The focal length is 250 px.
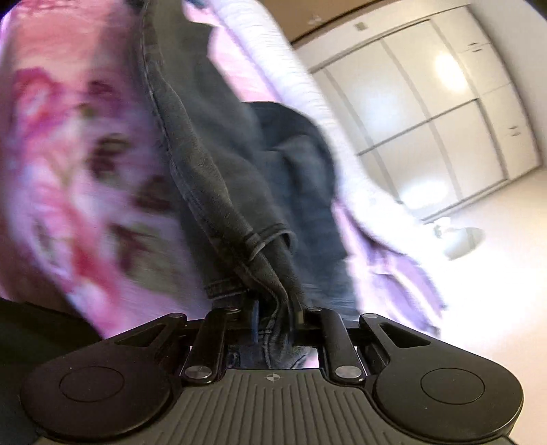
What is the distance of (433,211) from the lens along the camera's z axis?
1999 millimetres

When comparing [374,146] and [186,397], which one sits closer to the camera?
[186,397]

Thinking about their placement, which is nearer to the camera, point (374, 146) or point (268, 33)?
point (268, 33)

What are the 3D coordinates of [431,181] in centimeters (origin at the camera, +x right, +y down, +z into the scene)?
(143.9, -45.9, 191.8)

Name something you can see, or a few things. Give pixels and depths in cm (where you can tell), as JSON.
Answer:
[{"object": "bedspread", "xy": [68, 164]}, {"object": "jeans", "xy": [218, 178]}, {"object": "wardrobe", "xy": [444, 102], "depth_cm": 161.3}]

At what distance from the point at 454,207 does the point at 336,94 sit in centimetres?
146.9

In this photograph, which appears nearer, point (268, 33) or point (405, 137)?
point (268, 33)

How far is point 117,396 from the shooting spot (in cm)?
4.1

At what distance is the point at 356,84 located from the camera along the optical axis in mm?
1832

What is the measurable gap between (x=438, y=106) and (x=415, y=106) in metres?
0.227

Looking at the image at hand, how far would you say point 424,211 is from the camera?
6.657 feet

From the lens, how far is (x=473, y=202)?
5.863 ft

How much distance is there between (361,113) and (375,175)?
1.818 feet

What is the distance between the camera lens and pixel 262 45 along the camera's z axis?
736 mm

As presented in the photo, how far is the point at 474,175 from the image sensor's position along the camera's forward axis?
1.732m

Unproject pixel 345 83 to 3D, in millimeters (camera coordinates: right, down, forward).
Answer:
(649, -1279, 1858)

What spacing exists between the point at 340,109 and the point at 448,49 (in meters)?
1.255

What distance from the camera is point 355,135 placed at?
202.5 cm
